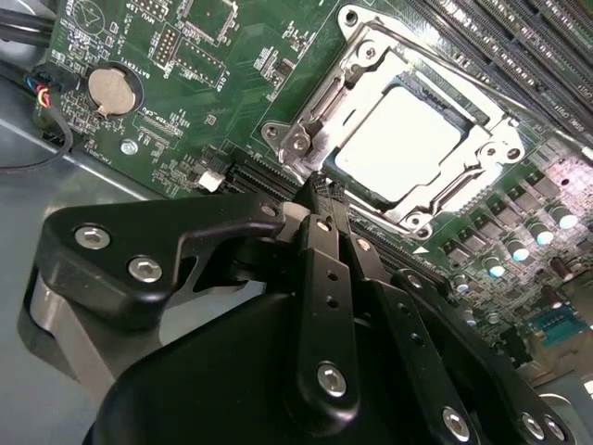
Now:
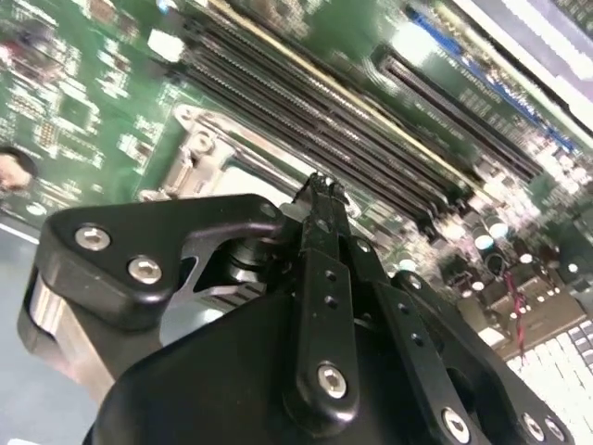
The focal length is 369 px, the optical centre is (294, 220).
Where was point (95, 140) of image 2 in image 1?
[225, 53]
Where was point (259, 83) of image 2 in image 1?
out of view
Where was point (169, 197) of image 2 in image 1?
[304, 131]
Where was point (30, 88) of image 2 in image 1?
out of view
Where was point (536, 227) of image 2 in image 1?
out of view
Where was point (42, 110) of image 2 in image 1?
[167, 11]
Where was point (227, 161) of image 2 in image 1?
[392, 82]
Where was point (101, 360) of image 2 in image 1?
on the gripper
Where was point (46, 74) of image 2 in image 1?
out of view
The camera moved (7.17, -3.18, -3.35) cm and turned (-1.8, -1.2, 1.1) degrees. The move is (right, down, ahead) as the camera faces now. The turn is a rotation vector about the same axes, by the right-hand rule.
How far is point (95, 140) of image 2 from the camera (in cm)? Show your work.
Same point in image 1: (225, 53)
Lens distortion: small
Corrected for the turn = (225, 53) rotated by (1.8, 1.2, -1.1) degrees = (229, 41)
Disparity in x = 229 - 95 = 134 px
Pixels from centre = 229 - 294 = -65 px
Depth = (focal length · move right - pixels from centre · move ahead) / disparity = (369 · 7.17 - (-65) · (-3.35)) / 134 = (2645.73 - 217.75) / 134 = 2427.98 / 134 = 18.1 cm
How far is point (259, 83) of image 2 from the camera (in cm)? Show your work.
Same point in image 1: out of view, so can't triangulate
Depth ≈ 15.4 cm
